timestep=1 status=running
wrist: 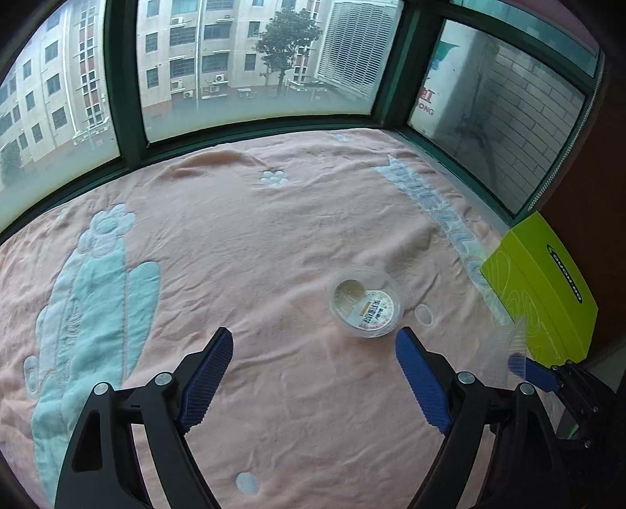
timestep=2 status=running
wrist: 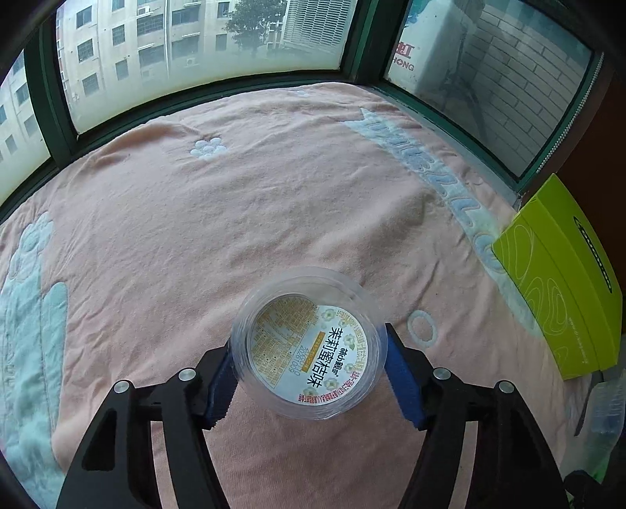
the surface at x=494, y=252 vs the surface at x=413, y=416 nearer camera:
the surface at x=413, y=416
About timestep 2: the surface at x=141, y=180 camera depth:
7.4 in
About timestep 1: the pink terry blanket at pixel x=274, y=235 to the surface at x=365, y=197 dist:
6.1 in
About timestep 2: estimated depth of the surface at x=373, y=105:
13.7 in
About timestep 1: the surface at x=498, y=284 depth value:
10.5 in
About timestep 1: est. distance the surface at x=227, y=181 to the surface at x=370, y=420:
13.4 in
